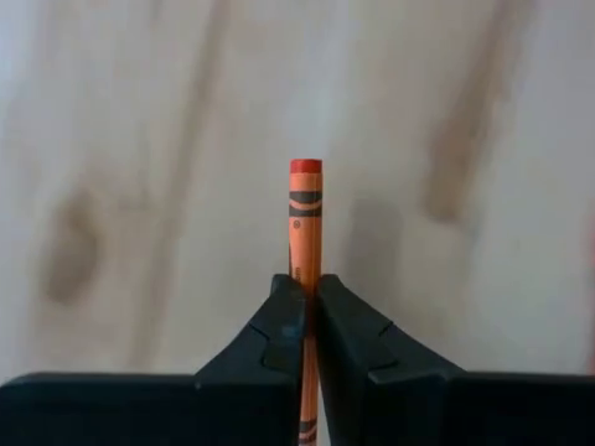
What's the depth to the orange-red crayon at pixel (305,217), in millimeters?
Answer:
Approx. 97mm.
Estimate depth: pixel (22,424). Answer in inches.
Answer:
Approx. 1.3in.
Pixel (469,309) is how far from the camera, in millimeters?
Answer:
Approx. 119mm.
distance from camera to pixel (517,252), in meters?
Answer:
Approx. 0.120m.
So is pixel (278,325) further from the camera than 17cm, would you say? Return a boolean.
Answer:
False
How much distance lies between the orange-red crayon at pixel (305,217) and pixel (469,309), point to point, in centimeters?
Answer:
Approx. 5.9cm.
